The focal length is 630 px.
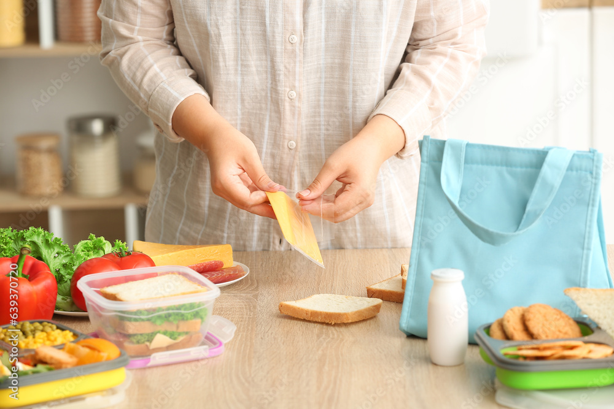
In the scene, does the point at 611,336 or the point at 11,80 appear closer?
the point at 611,336

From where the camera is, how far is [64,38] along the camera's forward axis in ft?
8.28

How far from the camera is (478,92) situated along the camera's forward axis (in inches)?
93.8

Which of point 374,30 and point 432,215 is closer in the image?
point 432,215

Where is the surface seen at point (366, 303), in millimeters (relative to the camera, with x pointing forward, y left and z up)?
(1011, -96, -160)

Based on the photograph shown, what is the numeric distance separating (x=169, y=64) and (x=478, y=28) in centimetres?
70

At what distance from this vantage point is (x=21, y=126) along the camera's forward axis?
9.08ft

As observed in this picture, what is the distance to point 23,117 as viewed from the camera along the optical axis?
2.76 metres

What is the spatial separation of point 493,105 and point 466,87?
3.38 ft

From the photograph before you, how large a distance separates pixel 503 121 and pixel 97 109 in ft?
5.64

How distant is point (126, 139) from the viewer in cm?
280

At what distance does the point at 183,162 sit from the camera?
4.93ft

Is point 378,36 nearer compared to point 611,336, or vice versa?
point 611,336

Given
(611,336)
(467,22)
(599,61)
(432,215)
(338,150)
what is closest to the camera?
(611,336)

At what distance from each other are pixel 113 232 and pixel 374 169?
196cm

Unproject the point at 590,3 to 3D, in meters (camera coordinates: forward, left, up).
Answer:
(2.40, -1.08, 0.77)

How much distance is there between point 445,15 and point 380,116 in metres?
0.30

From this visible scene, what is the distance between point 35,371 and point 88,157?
1.92 m

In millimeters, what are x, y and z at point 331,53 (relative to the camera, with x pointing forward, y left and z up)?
(1378, -55, 333)

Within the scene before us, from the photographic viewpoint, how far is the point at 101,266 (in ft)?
3.34

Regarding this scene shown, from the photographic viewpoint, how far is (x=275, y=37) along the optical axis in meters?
1.35

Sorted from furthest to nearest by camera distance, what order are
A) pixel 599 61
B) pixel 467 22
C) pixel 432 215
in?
1. pixel 599 61
2. pixel 467 22
3. pixel 432 215

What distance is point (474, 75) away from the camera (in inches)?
55.7
